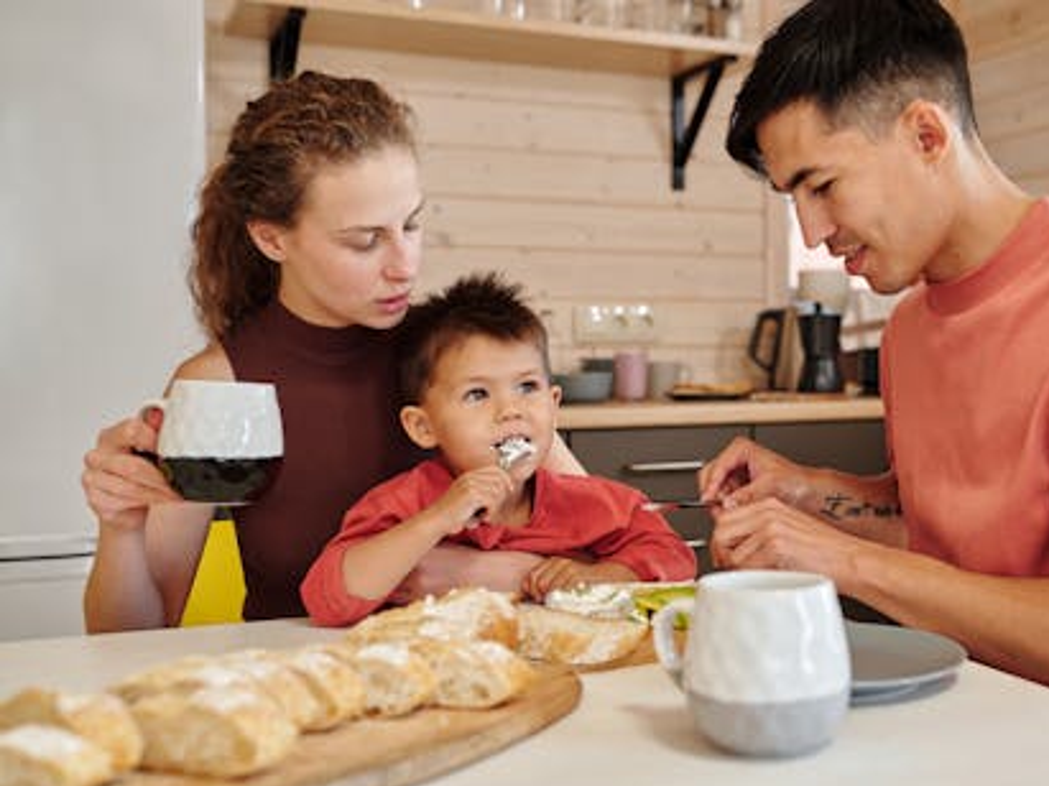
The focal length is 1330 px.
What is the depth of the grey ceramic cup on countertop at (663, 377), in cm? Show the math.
Edges: (664, 360), (664, 399)
Physical size ≈ 10.6 cm
Size in the image = 399 - 360 = 39 px
Distance from the camera = focal length * physical size / size in the image = 1330 * 10.6 / 39 = 361.5 cm
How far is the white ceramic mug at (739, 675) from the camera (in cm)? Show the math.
Edges: (656, 654), (850, 654)
Physical size ≈ 11.9 cm
Size in the image = 850 - 656 = 194 px
Distance from the camera = focal length * physical size / size in the image = 1330 * 11.9 / 194 = 81.6 cm
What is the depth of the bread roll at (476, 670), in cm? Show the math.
Edges: (428, 667), (533, 669)
Physical size ≈ 7.3 cm
Size in the image = sqrt((533 - 428)^2 + (669 - 667)^2) = 105 px
Distance from the camera = focal length * physical size / size in the image = 1330 * 7.3 / 105 = 92.5 cm
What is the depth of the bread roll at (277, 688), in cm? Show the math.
Edges: (227, 654), (314, 723)
Physical size ≈ 7.1 cm
Size in the image = sqrt((314 - 227)^2 + (723 - 654)^2) = 111 px
Distance from the camera = focal length * physical size / size in the image = 1330 * 7.1 / 111 = 85.1 cm
